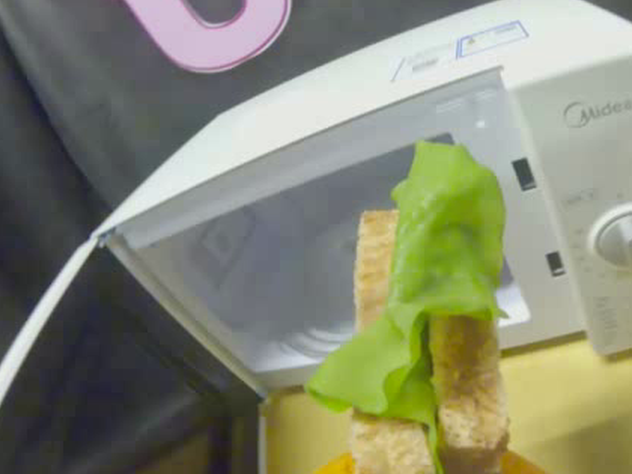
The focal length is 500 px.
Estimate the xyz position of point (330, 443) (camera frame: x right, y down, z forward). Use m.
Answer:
(0.005, 0.201, 0.382)

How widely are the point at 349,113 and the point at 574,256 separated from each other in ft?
0.542

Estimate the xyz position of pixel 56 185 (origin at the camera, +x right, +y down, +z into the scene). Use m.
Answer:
(-0.434, -0.094, 0.707)

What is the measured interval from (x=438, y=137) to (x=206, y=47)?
0.507 metres

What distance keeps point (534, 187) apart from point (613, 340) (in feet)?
0.490

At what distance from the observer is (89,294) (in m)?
0.313

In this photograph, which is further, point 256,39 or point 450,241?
point 256,39

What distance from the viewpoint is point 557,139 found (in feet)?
0.700

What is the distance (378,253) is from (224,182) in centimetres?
18.8

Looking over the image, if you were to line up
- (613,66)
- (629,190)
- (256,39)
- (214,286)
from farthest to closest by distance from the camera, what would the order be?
(256,39) > (214,286) > (629,190) > (613,66)

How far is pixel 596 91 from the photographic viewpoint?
19.0cm

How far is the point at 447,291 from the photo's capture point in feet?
0.342

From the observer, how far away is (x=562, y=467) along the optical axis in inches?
10.09

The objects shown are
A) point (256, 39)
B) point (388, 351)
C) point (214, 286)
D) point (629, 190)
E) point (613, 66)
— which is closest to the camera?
point (388, 351)

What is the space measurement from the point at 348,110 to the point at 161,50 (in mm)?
485

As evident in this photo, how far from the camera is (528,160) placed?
0.766 feet

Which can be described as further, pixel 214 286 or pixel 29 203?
pixel 29 203

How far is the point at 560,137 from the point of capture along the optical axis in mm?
212

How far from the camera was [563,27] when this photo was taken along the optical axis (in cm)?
23.9

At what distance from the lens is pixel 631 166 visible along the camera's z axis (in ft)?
0.681

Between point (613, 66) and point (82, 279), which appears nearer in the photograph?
point (613, 66)

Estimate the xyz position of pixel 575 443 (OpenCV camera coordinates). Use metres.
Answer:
(0.170, 0.163, 0.265)

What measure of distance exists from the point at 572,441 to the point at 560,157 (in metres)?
0.220
